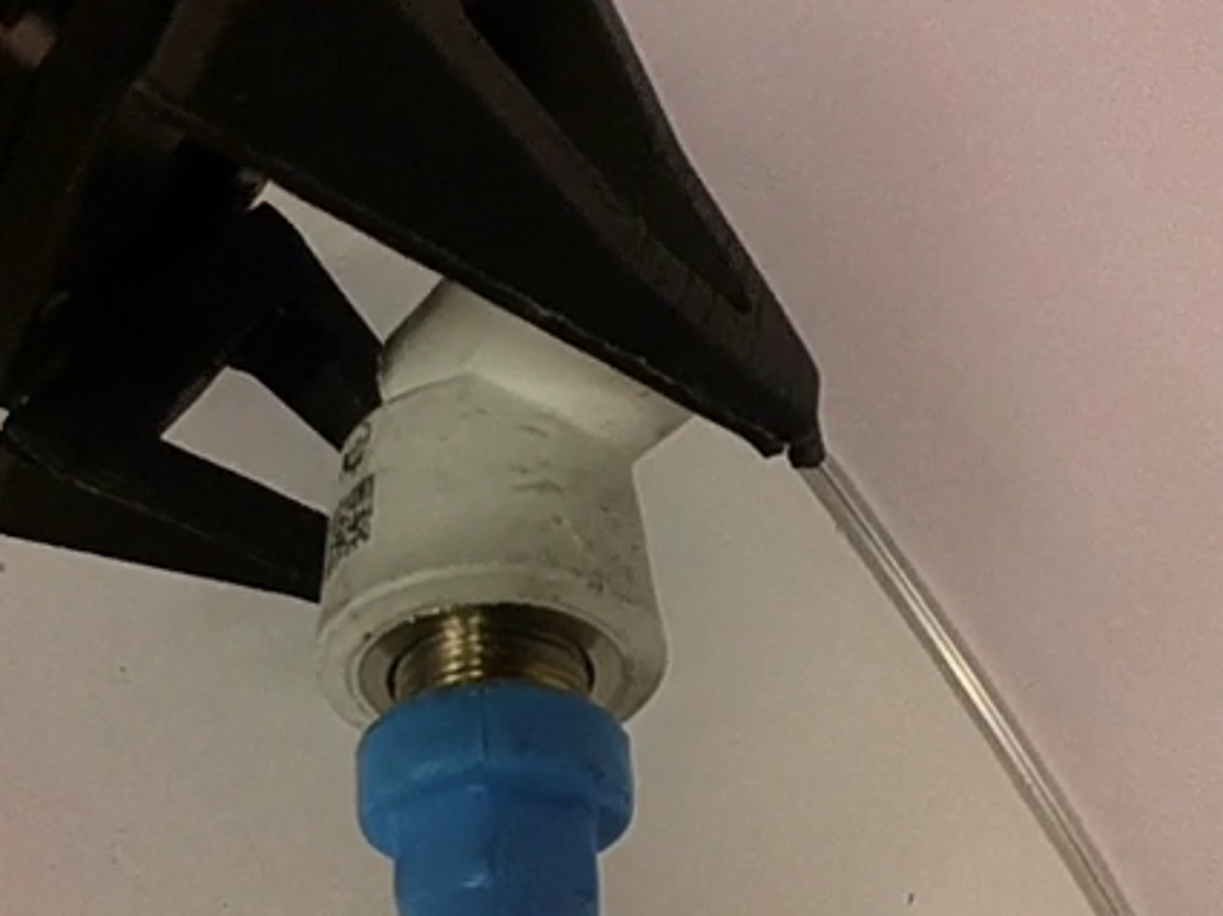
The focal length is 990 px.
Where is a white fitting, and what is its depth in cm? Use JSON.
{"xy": [489, 538], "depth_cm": 9.4}
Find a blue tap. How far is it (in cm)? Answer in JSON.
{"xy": [489, 839], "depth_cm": 8.2}
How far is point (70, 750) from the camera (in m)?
0.312
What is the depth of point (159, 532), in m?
0.119
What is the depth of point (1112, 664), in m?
0.440
